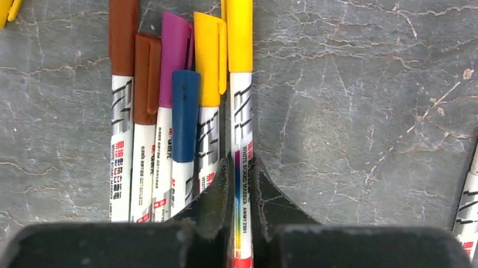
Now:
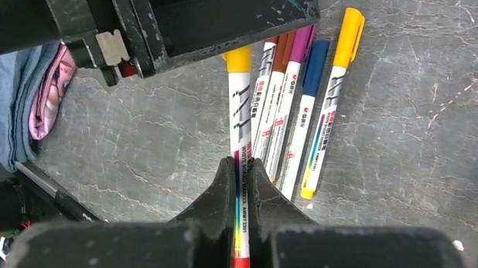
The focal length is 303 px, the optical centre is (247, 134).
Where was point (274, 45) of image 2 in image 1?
[129, 79]
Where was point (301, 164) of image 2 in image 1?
hidden
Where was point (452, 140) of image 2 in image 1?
[394, 197]
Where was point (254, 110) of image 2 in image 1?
[117, 186]
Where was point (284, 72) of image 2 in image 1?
[154, 125]
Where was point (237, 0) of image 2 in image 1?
out of view
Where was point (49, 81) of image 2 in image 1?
out of view
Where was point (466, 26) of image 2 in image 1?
[407, 43]
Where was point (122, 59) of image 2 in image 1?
moved
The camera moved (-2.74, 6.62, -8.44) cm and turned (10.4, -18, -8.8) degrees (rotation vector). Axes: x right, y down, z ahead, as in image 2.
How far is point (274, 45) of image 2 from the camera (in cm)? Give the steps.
Same point in image 1: (129, 79)
Lens distortion: small
Without the rotation = (129, 79) rotated by (-10.4, 18, 8.8) degrees = (235, 128)
Parallax in y = 128 - 45 = 83 px
Pixels from centre = 128 - 134 = -6 px
Depth = (focal length · move down - pixels from centre · move ahead) / parallax = (303 · 6.62 - (-6) · (-8.44)) / 83 = (2005.86 - 50.64) / 83 = 1955.22 / 83 = 23.6 cm
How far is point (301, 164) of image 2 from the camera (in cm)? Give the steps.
Same point in image 1: hidden, so can't triangulate
Depth ≈ 23.5 cm
